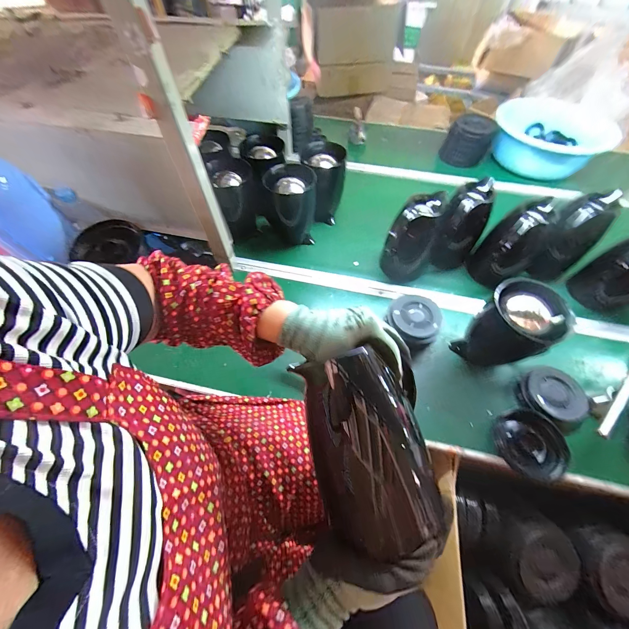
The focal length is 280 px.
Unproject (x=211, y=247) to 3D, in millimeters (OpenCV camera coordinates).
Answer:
(-275, -179, 739)

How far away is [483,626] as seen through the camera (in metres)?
0.46

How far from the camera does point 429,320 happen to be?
60.8 centimetres

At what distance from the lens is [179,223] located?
0.70 meters

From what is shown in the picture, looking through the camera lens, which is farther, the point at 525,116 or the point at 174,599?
the point at 525,116

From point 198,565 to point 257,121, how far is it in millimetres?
1168

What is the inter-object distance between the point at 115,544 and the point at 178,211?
0.66m

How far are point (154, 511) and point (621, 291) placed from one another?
99.0cm

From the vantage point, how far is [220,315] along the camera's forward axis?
0.33 m

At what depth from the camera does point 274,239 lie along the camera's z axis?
32.94 inches

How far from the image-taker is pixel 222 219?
26.07 inches

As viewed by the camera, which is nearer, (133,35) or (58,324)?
(58,324)

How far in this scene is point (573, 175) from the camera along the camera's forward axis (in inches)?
39.31

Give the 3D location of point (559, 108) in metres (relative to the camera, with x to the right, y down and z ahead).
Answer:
(1.038, -0.872, 1.168)

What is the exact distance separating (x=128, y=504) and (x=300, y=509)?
291 mm

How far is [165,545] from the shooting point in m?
0.21

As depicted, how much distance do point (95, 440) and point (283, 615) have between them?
0.728 feet

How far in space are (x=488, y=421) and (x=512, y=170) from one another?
38.88 inches

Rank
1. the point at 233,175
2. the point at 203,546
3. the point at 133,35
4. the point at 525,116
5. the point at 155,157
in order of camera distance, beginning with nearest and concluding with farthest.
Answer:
the point at 203,546
the point at 133,35
the point at 155,157
the point at 233,175
the point at 525,116

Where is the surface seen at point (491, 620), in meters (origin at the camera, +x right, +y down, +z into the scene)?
(0.294, 0.510, 0.459)

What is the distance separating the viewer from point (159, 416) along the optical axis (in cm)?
26.5

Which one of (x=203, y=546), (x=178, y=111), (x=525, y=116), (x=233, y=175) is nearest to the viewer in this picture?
(x=203, y=546)
